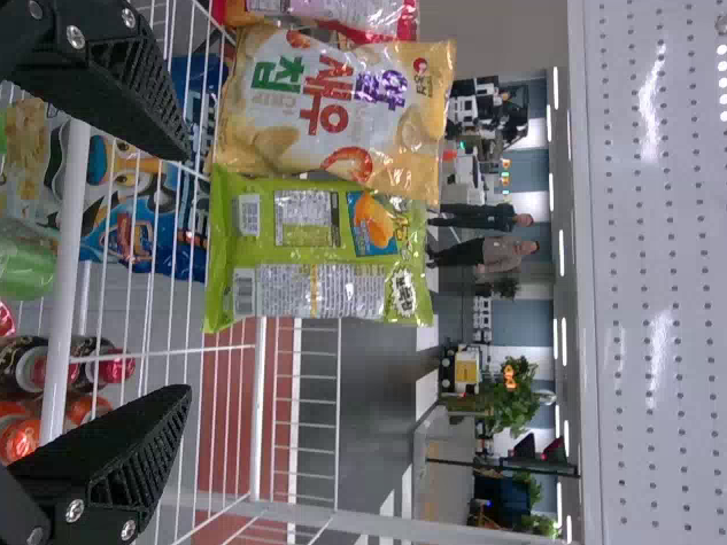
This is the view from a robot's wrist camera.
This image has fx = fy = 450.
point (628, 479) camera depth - 38.1 cm
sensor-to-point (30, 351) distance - 45.9 cm
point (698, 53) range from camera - 40.3 cm
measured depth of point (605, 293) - 40.1 cm
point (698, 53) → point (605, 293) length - 23.6 cm
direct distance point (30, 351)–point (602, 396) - 55.2 cm
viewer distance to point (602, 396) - 39.4 cm
